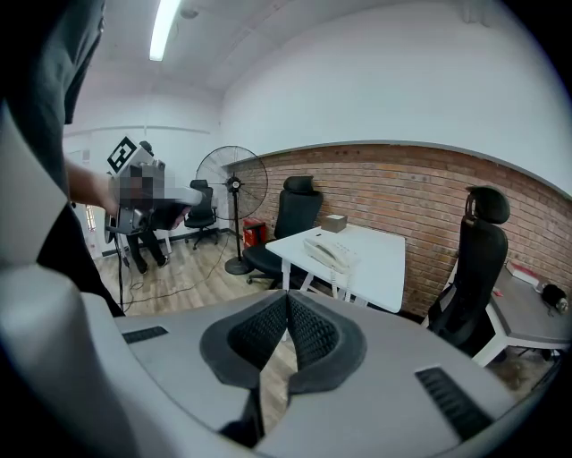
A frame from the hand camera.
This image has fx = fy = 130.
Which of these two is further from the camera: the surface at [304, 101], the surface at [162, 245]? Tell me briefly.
The farther one is the surface at [162, 245].
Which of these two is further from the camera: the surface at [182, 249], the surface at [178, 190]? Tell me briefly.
The farther one is the surface at [182, 249].
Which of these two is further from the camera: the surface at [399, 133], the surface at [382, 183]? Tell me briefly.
The farther one is the surface at [382, 183].
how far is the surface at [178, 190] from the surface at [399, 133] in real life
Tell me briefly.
It comes to 1.189 metres.
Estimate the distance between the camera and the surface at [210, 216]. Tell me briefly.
It's 2.373 metres away.
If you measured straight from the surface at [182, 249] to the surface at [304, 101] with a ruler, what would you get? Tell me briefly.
Looks like 2.737 metres.
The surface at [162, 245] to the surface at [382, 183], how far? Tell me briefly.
It's about 3.339 metres.
